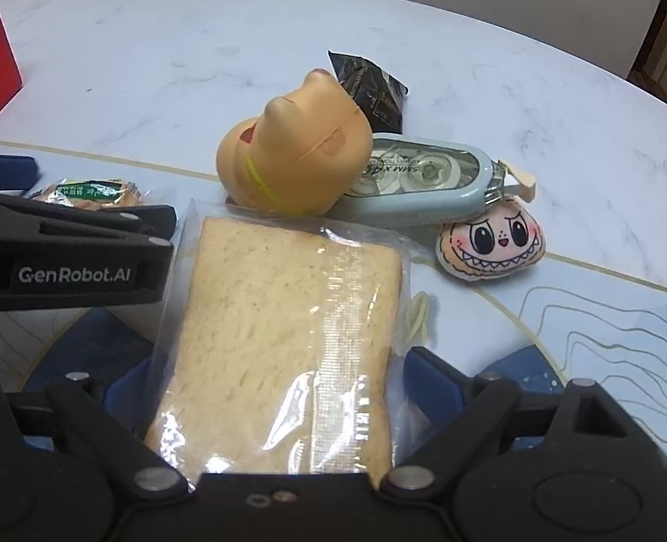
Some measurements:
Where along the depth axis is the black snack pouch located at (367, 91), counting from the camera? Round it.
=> around 22 cm
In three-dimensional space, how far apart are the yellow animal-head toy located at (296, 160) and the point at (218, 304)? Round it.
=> around 6 cm
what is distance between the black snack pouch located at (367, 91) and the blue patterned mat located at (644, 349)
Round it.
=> around 20 cm
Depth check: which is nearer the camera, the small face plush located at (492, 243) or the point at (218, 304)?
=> the point at (218, 304)
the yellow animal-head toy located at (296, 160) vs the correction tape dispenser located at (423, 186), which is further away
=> the correction tape dispenser
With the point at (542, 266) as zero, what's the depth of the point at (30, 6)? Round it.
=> around 14 cm
